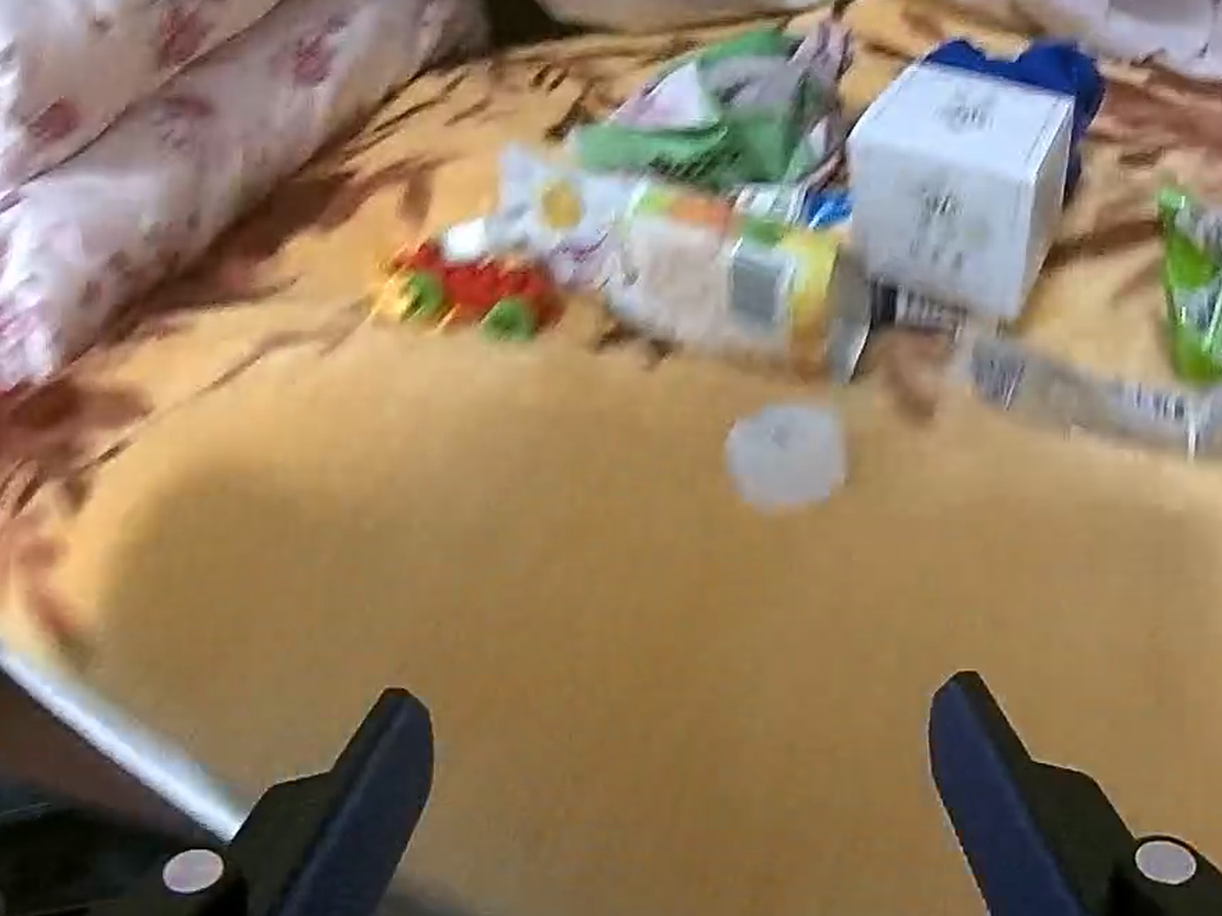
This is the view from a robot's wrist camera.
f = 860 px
What's the distance to the white box from the camera position in millimeters? Answer in a sentence. The white box has a depth from the camera of 246 mm.
Would a ruler show the white lid as wider than 60 mm? no
In terms of distance to the camera, which is greater: the toy car or the blanket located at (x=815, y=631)? Answer in a sentence. Out of the toy car and the blanket, the one further from the camera is the toy car.
The white lid and the rolled floral quilt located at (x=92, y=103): which is further from the camera? Answer in a sentence. Given the white lid and the rolled floral quilt, the farther one from the lens is the rolled floral quilt.
